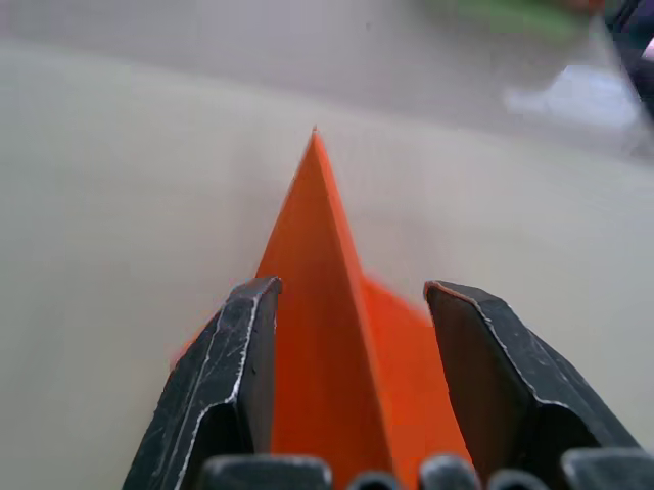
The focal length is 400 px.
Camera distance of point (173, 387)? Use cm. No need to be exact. around 6 centimeters
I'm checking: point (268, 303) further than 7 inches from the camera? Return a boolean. false
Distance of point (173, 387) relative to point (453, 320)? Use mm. around 55 millimeters
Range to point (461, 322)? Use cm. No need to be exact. around 8 centimeters
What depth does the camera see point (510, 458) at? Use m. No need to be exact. around 0.06 meters
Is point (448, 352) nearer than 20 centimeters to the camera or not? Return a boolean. true
